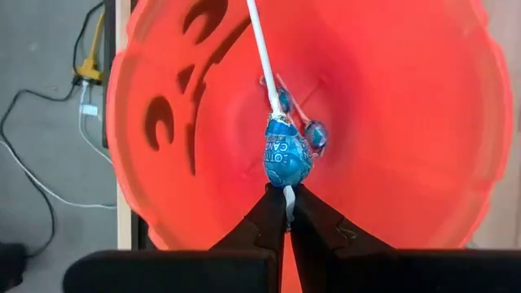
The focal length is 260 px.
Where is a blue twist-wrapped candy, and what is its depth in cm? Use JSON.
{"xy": [288, 155], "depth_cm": 10.0}
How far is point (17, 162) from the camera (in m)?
1.088
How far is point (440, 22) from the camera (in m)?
0.121
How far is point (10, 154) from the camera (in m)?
1.085
